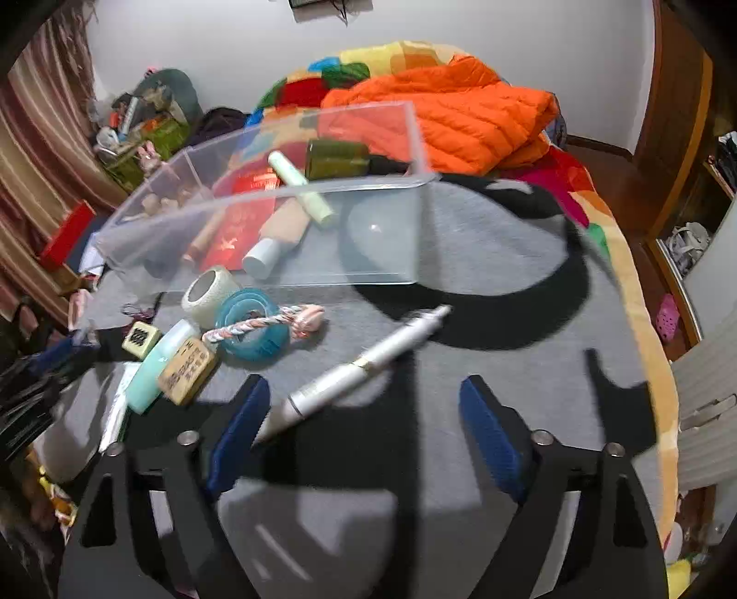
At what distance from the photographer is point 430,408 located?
0.411ft

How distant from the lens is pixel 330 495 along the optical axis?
104 millimetres

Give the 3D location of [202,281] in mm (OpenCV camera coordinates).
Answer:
(-104, -16, 164)

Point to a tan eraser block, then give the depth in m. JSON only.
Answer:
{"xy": [189, 371], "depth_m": 0.140}

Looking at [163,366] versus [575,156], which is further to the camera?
[575,156]

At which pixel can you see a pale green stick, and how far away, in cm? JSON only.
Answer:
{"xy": [302, 187], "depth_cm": 12.1}

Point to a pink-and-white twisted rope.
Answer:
(267, 320)

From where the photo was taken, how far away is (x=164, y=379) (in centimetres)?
13.5

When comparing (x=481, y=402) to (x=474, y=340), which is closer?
(x=481, y=402)

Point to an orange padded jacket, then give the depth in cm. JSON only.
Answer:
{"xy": [461, 111], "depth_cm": 36.7}

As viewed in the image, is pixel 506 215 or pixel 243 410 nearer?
pixel 243 410

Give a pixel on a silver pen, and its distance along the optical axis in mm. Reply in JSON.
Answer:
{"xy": [364, 364], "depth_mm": 135}

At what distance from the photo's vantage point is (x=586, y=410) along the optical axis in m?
0.11

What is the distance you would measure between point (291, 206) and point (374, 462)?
0.12 m

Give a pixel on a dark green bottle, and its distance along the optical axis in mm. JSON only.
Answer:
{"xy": [339, 159], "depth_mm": 216}

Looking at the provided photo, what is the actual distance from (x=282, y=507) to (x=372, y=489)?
0.04m

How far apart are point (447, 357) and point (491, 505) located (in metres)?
0.08

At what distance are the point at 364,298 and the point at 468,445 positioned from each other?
0.326 feet

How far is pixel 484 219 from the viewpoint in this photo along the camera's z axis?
0.19 m

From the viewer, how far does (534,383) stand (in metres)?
0.12

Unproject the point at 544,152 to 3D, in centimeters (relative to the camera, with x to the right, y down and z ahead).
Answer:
(35.6, -30.0, 41.1)

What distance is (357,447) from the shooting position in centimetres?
11.7

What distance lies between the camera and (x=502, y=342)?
14.0 cm
